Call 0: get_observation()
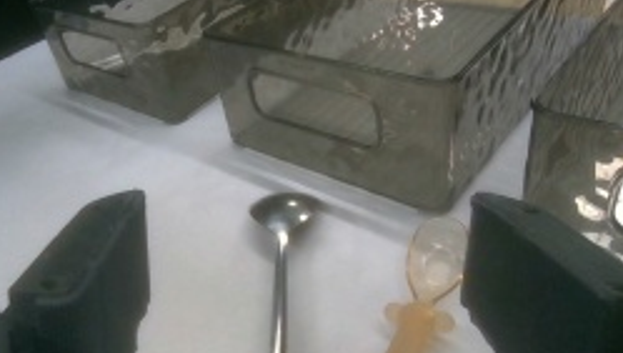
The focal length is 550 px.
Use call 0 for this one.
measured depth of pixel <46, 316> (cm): 6.3
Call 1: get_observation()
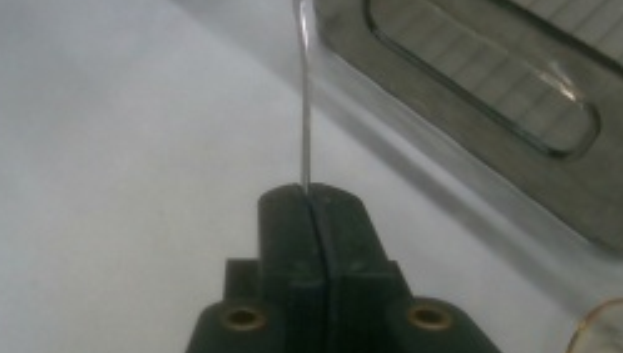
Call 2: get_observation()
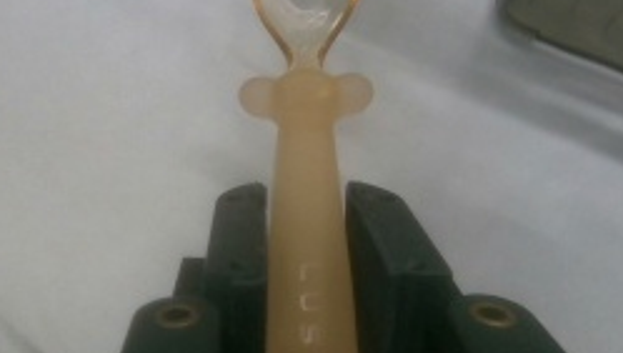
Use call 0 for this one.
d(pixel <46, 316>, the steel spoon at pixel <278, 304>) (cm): 17.6
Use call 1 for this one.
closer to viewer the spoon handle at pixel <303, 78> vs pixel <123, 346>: pixel <123, 346>
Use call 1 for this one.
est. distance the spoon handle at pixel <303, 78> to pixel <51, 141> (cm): 11.4
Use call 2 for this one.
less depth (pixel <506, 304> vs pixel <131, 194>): pixel <506, 304>
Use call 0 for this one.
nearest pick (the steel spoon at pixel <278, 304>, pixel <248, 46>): steel spoon at pixel <278, 304>
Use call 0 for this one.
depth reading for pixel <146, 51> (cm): 34.9
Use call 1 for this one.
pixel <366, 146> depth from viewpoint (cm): 21.7
